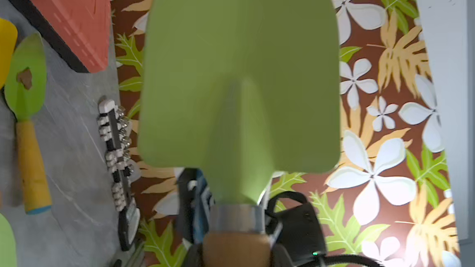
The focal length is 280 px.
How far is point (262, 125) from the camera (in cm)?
9.7
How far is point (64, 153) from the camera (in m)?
0.434
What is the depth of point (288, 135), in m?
0.097
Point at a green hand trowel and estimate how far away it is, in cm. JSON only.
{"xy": [25, 85], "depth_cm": 35.2}
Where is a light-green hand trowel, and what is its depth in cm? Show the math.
Location: (240, 95)
Edges: (139, 139), (339, 139)
Apparent size = 339 − 139 = 200 px
True size ≈ 6.9 cm
Depth = focal length × true size / apparent size = 280 × 6.9 / 200 = 9.7 cm
